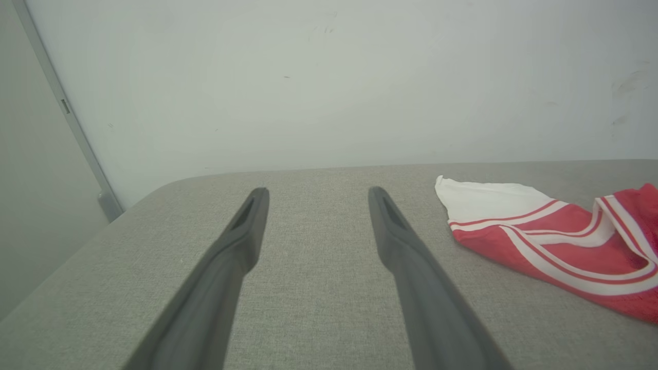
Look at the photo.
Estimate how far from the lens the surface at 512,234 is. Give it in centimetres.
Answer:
24.5 centimetres
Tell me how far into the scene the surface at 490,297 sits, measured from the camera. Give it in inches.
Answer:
8.7 inches
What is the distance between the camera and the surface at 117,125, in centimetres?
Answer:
68.4 centimetres
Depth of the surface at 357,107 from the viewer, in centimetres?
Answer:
62.8 centimetres
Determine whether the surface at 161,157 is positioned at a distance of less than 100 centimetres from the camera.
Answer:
yes
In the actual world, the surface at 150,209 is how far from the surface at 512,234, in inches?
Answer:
20.3 inches
